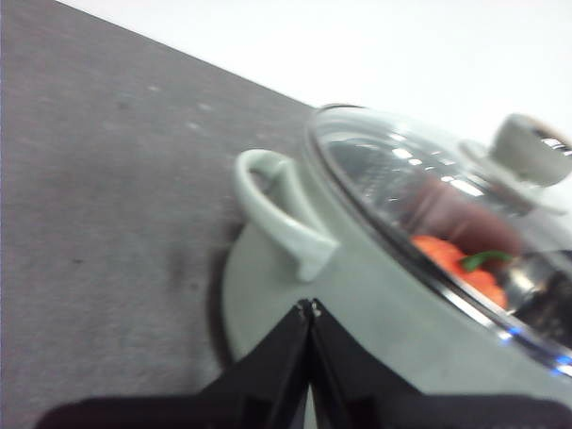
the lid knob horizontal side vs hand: Right.
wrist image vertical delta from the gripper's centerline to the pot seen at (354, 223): 1 centimeter up.
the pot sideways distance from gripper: 2 centimeters to the right.
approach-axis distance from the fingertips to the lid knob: 11 centimeters.
